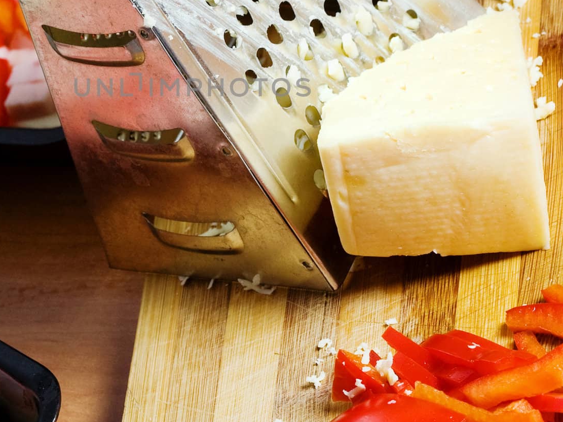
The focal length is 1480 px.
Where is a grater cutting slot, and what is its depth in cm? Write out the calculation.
Location: (146, 143)
Opposite edges: (97, 132), (193, 150)
Size in the image = √((193 − 97)² + (150 − 132)²) = 98 px
Physical size ≈ 3.3 cm
Depth = focal length × physical size ÷ size in the image = 1480 × 3.3 ÷ 98 = 49.8 cm
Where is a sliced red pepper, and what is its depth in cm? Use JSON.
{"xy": [482, 416], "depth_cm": 45.0}
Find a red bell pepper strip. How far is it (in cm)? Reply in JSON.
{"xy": [533, 376], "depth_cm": 44.7}
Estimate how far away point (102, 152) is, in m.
0.510
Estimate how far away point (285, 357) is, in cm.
50.2
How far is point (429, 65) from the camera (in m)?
0.493
